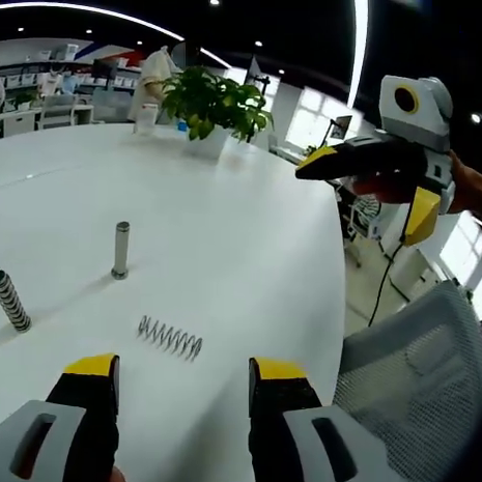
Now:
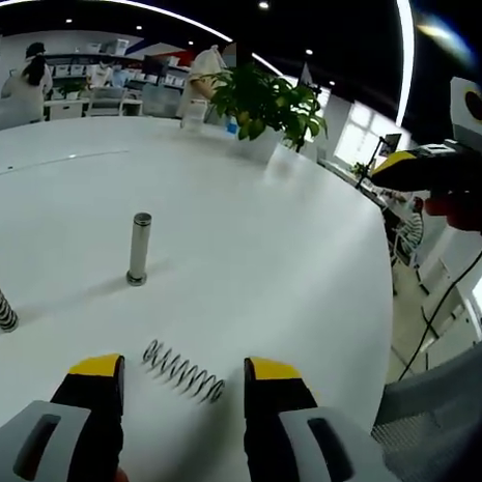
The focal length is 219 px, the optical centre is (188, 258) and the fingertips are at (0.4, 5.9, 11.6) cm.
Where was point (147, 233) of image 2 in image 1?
[127, 237]
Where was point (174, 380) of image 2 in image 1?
[164, 344]
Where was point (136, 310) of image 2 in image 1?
[125, 300]
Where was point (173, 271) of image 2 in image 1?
[151, 264]
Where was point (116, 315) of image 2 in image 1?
[111, 304]
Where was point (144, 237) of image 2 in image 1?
[125, 241]
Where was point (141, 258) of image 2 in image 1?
[123, 257]
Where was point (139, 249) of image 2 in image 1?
[122, 250]
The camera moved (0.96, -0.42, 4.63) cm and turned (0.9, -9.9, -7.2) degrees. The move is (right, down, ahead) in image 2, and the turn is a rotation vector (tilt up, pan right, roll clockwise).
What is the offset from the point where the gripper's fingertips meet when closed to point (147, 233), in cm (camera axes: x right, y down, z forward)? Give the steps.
In image 1: (127, 237)
Lens distortion: too large to triangulate
Estimated depth ≈ 14.2 cm
Right of the camera = (x - centre x) * depth / focal length = (147 - 188) * 14.2 / 219 = -2.7 cm
Down from the camera = (y - centre y) * depth / focal length = (233 - 258) * 14.2 / 219 = -1.6 cm
Offset = (right, down, depth) - fingertips = (-2.7, -1.6, 14.2) - (0.4, 5.9, 11.6) = (-3.1, -7.5, 2.6) cm
Would closing now pinch that exact spot? no
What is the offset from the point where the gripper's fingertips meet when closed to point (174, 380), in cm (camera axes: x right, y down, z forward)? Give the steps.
In image 1: (164, 344)
Lens distortion: too large to triangulate
Estimated depth ≈ 11.9 cm
Right of the camera ≈ -0.8 cm
Down from the camera ≈ 7.4 cm
Offset = (right, down, depth) - fingertips = (-0.8, 7.4, 11.9) - (0.4, 5.9, 11.6) = (-1.2, 1.5, 0.3) cm
Would closing now pinch that exact spot? maybe
